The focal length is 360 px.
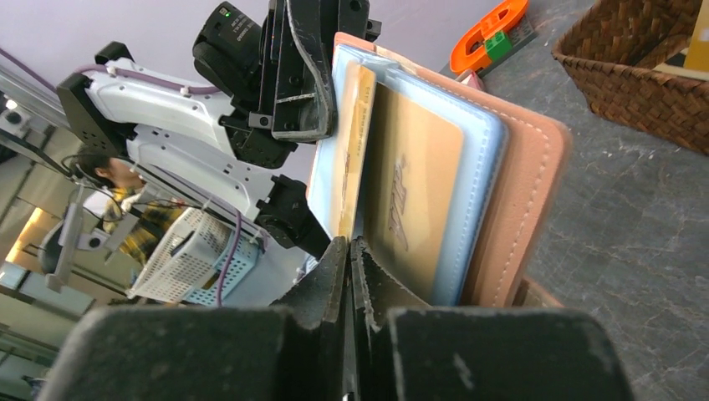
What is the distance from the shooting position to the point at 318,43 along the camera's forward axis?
21.4 cm

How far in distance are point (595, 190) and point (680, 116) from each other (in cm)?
8.0

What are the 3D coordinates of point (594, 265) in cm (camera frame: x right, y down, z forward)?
(17.8, 4.7, 26.4)

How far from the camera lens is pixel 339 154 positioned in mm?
170

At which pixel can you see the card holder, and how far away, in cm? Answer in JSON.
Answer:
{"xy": [522, 193], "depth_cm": 8.8}

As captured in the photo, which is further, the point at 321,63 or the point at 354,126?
the point at 321,63

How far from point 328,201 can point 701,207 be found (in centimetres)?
24.3

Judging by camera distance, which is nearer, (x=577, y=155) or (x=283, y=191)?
(x=577, y=155)

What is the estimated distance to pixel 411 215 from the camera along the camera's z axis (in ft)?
0.408

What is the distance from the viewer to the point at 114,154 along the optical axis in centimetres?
47.1

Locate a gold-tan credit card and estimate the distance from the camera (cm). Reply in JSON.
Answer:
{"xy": [353, 150], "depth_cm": 13.9}

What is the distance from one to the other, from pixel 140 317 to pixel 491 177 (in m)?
0.082

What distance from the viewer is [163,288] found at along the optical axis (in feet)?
2.845

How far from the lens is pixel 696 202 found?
236 mm

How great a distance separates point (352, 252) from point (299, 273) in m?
0.562

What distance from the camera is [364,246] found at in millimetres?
127

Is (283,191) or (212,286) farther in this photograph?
(212,286)

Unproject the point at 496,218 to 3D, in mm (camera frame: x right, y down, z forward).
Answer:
(38, 4, 96)

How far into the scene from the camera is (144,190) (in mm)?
806
